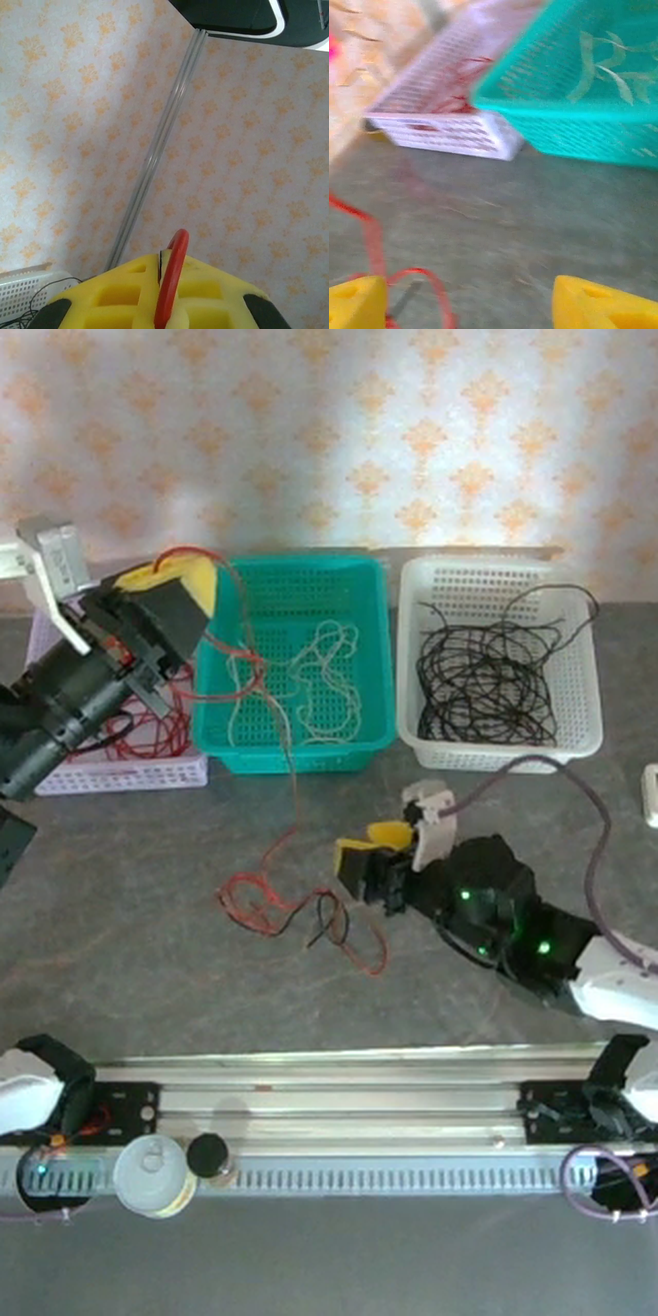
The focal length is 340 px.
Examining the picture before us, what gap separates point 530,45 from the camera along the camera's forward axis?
403mm

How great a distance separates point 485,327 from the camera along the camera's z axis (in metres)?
0.284

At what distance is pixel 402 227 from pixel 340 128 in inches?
14.68

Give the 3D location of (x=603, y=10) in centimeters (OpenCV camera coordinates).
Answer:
(15.9, -22.4, 49.9)

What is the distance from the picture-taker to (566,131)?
0.323 metres

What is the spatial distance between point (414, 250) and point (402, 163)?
179 millimetres

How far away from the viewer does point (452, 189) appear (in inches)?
16.79

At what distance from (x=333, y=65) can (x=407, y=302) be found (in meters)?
0.524

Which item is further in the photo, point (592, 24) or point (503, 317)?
point (592, 24)

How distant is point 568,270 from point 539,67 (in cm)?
24.2

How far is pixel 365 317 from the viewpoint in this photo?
74mm

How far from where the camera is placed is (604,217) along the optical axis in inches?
12.26

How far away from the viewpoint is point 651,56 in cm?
43.8

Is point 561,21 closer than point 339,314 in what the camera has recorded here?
No

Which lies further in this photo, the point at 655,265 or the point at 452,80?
the point at 452,80

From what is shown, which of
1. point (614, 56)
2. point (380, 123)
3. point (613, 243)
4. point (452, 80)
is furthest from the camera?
point (452, 80)

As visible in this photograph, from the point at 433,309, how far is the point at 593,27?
0.425 metres

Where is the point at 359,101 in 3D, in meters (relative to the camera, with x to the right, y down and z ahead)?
(-0.290, -0.138, 0.707)

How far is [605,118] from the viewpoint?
0.251 meters

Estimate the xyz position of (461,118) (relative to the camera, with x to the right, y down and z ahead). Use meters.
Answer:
(-0.036, -0.052, 0.375)

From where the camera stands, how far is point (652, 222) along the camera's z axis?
29.0 cm

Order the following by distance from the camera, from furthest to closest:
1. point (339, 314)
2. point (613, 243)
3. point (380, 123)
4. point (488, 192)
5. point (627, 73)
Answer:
1. point (380, 123)
2. point (627, 73)
3. point (488, 192)
4. point (613, 243)
5. point (339, 314)

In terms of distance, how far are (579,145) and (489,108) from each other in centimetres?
9.6
